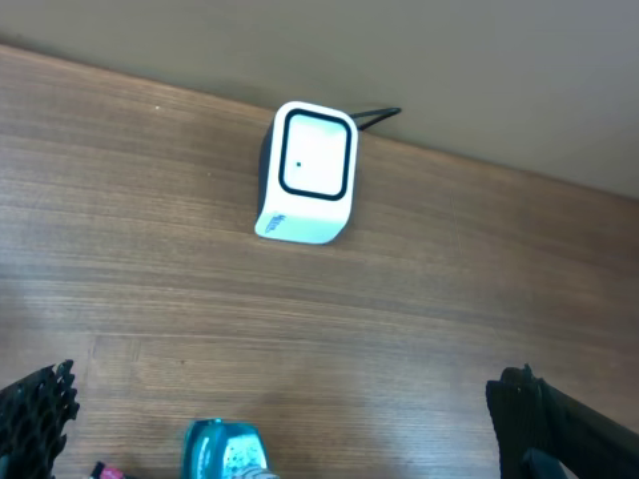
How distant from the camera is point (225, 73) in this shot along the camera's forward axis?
1.541ft

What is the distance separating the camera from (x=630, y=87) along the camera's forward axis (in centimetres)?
50.9

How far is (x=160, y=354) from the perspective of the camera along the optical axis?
14.63 inches

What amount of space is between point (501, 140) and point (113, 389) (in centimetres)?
54.8

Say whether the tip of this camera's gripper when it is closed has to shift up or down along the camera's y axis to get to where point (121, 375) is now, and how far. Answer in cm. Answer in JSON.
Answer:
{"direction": "down", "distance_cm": 8.2}

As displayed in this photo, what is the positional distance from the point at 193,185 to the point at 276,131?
107 mm

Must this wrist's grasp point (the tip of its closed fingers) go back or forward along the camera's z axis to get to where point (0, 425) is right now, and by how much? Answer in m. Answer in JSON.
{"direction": "back", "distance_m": 0.025}

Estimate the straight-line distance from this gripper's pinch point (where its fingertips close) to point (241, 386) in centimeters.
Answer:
32.0

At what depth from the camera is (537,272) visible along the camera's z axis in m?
0.601

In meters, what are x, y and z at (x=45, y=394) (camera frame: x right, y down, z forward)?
(-0.057, 0.032, 0.084)

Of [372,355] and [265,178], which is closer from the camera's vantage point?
[265,178]

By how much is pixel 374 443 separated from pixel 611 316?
41.4 centimetres

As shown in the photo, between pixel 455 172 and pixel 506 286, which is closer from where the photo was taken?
pixel 506 286

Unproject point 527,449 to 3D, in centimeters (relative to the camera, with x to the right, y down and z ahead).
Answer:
(4.0, 4.1, 8.7)

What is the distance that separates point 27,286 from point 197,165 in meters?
0.199

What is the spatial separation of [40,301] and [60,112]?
0.193 meters

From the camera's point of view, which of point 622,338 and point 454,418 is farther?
point 622,338

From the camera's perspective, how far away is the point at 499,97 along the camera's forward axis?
519 millimetres

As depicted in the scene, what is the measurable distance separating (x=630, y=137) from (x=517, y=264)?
0.221m

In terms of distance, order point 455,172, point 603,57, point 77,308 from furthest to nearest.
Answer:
point 455,172, point 603,57, point 77,308

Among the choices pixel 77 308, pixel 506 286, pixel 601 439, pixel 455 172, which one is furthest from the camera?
pixel 455 172

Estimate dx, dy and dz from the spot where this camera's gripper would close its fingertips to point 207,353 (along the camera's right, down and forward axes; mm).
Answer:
(-94, 71, 294)

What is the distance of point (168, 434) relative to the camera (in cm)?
35.2

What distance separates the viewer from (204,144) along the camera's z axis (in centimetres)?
46.3

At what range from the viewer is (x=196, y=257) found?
0.416 m

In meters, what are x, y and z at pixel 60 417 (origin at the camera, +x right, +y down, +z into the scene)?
(-0.057, 0.039, 0.090)

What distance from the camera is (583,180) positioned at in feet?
2.297
